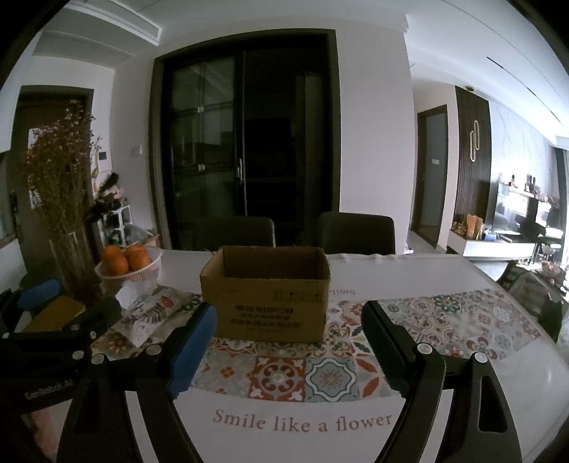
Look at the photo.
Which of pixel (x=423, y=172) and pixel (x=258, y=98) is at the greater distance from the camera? Pixel (x=423, y=172)
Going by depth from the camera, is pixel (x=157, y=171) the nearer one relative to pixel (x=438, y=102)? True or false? True
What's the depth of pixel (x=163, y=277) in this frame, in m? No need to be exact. 0.6 m
